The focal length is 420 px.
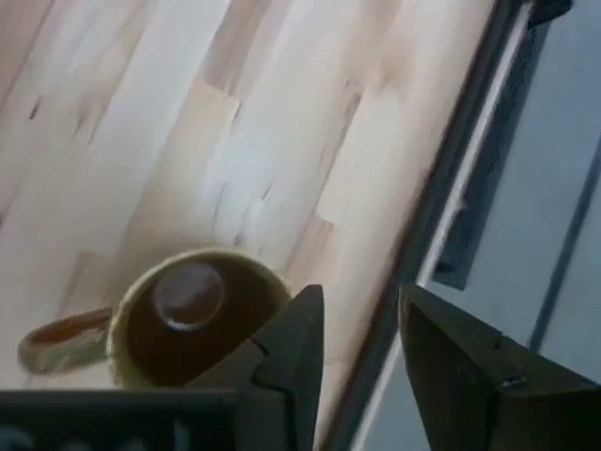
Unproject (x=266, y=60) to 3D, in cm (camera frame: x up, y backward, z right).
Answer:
(13.3, -34.2, -2.7)

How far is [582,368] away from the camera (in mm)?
1938

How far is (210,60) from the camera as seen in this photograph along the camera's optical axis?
326 mm

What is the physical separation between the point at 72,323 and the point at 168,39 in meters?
0.208

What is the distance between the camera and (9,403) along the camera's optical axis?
0.036m

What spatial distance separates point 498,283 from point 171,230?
5.388 feet

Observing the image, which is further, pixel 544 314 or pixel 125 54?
pixel 544 314

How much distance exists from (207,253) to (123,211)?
119 mm

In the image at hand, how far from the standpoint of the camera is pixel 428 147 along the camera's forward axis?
1.340ft

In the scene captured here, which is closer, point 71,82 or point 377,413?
point 71,82

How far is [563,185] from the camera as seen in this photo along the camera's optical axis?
1.798 m

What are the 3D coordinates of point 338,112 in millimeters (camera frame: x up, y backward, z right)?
(98, -369, 34)

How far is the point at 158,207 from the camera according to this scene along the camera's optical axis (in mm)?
321

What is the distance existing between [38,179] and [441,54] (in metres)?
0.360

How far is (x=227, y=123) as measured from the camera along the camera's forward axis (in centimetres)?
33.5

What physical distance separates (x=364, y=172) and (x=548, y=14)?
0.890ft

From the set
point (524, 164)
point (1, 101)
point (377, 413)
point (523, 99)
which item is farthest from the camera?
point (524, 164)

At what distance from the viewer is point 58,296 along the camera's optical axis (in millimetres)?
301

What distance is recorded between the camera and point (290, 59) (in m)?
0.349

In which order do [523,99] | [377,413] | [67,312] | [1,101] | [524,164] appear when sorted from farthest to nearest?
[524,164], [523,99], [377,413], [67,312], [1,101]

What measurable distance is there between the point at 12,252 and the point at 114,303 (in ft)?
0.239

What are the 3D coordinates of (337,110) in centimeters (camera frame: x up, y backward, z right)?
(10.1, -36.8, 3.2)

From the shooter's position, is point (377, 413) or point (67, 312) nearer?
point (67, 312)
